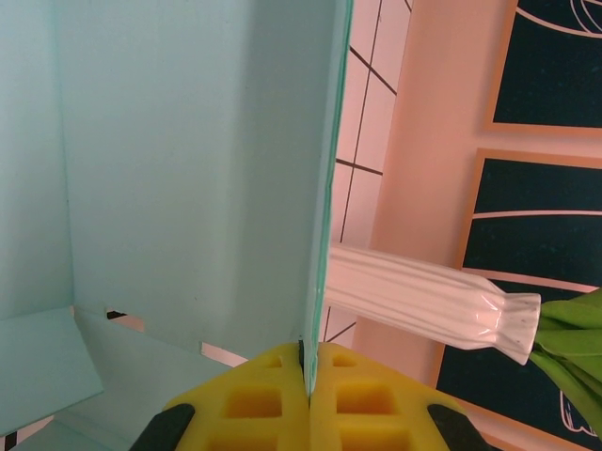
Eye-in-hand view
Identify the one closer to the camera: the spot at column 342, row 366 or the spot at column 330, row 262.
the spot at column 342, row 366
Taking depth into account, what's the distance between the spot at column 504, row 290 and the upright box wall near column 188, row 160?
That's roughly 445 mm.
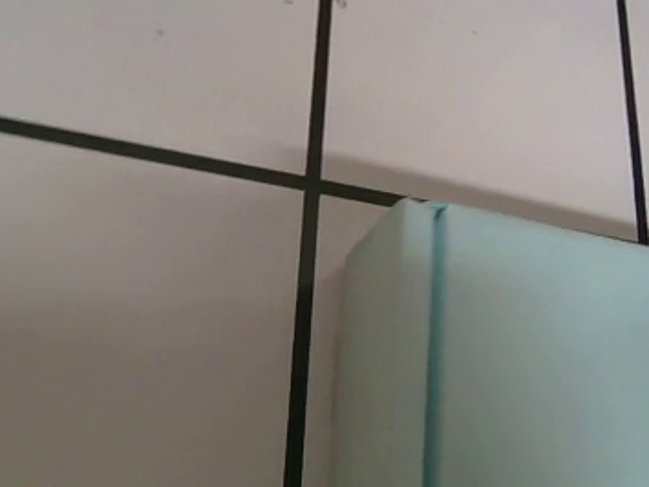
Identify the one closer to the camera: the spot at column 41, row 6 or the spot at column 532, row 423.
the spot at column 532, row 423
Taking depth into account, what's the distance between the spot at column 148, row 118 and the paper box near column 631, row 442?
That's roughly 124 mm.
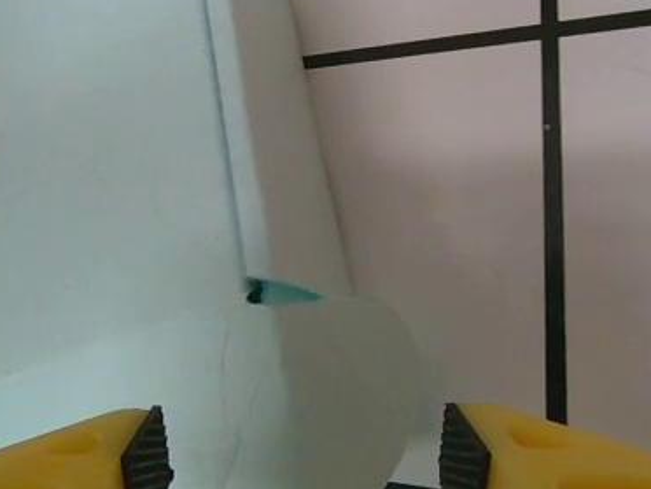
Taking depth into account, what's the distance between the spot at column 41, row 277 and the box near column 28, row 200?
That's roughly 18 mm.
